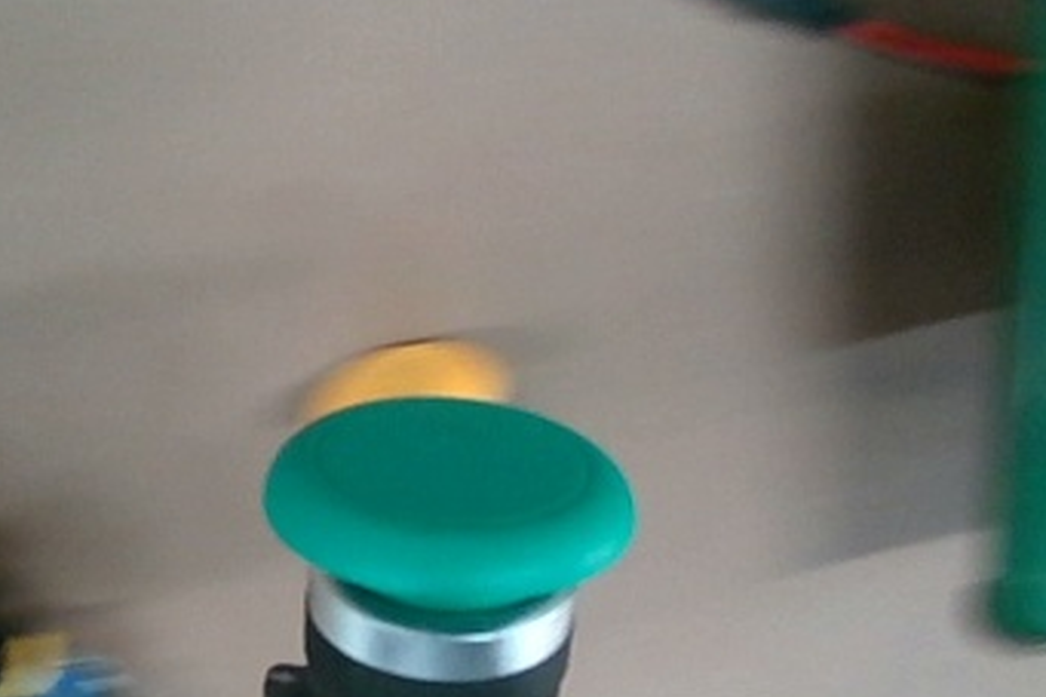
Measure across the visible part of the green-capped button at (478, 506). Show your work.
True size ≈ 4.2 cm
Edges: (265, 506), (633, 506)
Size in pixels = 633 - 265 = 368 px
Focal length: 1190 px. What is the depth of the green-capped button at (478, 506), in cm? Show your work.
Distance from the camera = focal length * true size / size in pixels = 1190 * 4.2 / 368 = 13.6 cm
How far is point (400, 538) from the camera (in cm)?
12.8
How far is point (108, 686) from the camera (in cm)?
31.4
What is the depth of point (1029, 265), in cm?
23.4
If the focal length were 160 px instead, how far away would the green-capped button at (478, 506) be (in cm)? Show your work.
Distance from the camera = focal length * true size / size in pixels = 160 * 4.2 / 368 = 1.8 cm
